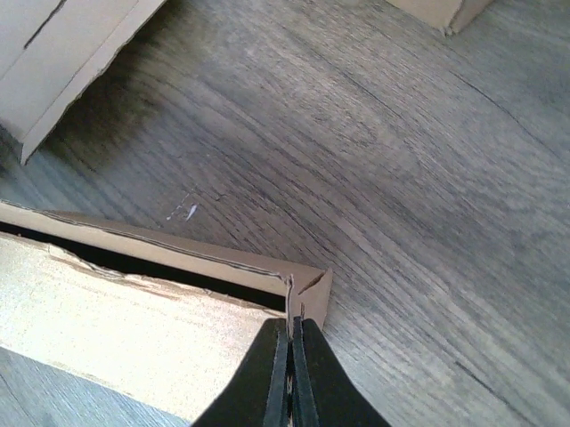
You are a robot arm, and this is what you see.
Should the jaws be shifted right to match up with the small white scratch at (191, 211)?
no
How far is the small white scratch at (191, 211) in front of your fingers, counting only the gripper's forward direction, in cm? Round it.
15
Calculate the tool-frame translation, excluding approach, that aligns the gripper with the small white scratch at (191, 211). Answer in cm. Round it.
7 left; 3 down
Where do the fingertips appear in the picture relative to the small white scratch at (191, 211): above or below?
below
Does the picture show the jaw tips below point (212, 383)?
no
